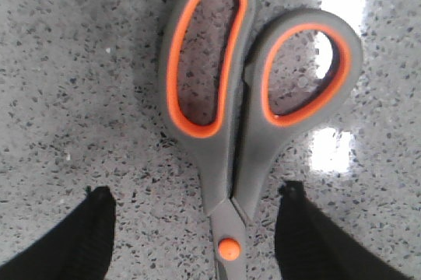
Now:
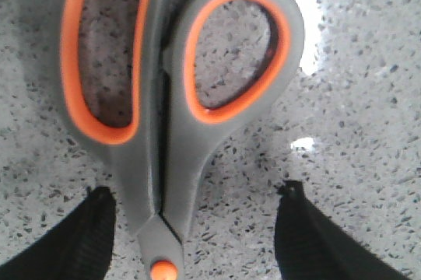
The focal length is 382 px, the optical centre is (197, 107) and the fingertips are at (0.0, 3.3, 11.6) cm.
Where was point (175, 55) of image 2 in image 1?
[256, 70]
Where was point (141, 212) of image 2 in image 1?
[215, 196]
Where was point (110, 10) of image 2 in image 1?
[205, 33]
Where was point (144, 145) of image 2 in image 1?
[224, 140]
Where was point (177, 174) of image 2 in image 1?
[247, 167]
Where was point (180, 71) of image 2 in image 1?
[258, 83]
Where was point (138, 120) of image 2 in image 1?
[221, 119]
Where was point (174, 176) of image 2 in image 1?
[245, 169]
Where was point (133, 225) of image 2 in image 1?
[207, 206]
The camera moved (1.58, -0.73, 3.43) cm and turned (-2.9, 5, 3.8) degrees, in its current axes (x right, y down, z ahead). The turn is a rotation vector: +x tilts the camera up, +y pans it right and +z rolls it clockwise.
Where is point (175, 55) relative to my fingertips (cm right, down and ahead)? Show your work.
Same point in image 1: (256, 70)
Lens distortion: small
Without the rotation = (256, 70) rotated by (2.9, -5, -3.8) degrees = (219, 48)
Disparity in x = 219 - 175 = 44 px
Pixels from centre = 219 - 197 = 22 px
Depth = (focal length · move right - pixels from centre · move ahead) / disparity = (382 · 1.58 - 22 · 3.43) / 44 = (603.56 - 75.46) / 44 = 528.1 / 44 = 12.0 cm
Right of the camera = (x - centre x) · depth / focal length = (175 - 197) · 12.0 / 382 = -0.7 cm
Down from the camera = (y - centre y) · depth / focal length = (55 - 107) · 12.0 / 382 = -1.6 cm
Offset = (right, down, depth) - fingertips = (-0.7, -1.6, 12.0) - (0.0, 3.3, 11.6) = (-0.7, -4.9, 0.4) cm
Between the fingers? no
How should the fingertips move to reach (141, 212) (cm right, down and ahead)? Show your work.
Same point in image 1: (215, 196)
Lens distortion: small
Without the rotation = (215, 196) rotated by (2.9, -5, -3.8) degrees = (187, 175)
Disparity in x = 187 - 141 = 46 px
Pixels from centre = 187 - 197 = -10 px
Depth = (focal length · move right - pixels from centre · move ahead) / disparity = (382 · 1.58 - (-10) · 3.43) / 46 = (603.56 - (-34.3)) / 46 = 637.86 / 46 = 13.9 cm
Right of the camera = (x - centre x) · depth / focal length = (141 - 197) · 13.9 / 382 = -2.0 cm
Down from the camera = (y - centre y) · depth / focal length = (212 - 107) · 13.9 / 382 = 3.8 cm
Offset = (right, down, depth) - fingertips = (-2.0, 3.8, 13.9) - (0.0, 3.3, 11.6) = (-2.0, 0.5, 2.3) cm
Between the fingers? no
